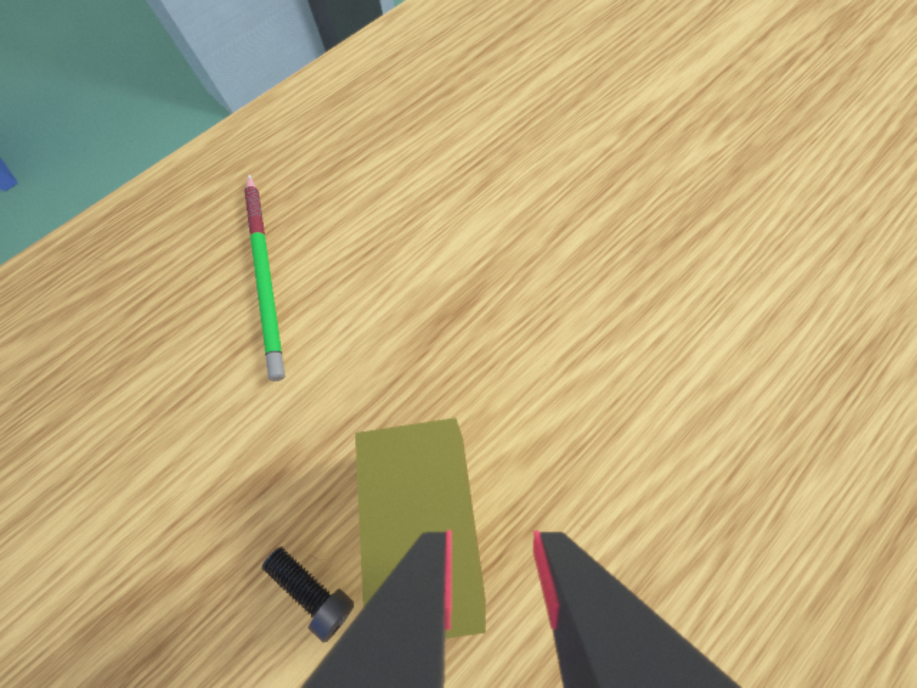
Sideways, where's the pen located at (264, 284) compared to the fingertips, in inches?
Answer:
My estimate is 4.8 in left.
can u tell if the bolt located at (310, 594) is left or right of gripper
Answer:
Looks like left.
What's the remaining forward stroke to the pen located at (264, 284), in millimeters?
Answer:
158 mm.
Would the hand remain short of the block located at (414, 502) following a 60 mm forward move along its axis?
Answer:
No
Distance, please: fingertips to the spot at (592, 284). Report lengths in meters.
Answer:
Approximately 0.174 m.
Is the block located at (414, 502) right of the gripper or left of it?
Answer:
Left for the block located at (414, 502).
